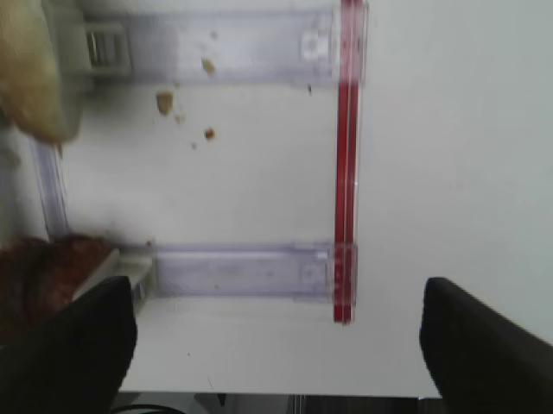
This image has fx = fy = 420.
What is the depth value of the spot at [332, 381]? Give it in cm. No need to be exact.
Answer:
The camera is 27 centimetres from the spot at [332, 381].
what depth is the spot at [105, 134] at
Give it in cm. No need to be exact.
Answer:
That's 23 centimetres.
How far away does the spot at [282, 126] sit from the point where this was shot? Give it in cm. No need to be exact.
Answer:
Roughly 22 centimetres.
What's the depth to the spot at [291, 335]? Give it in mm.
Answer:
Somewhere near 260 millimetres.
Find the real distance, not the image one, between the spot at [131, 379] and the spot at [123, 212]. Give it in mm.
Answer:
About 117 millimetres apart.
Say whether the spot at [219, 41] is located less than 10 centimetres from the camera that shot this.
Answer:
Nope
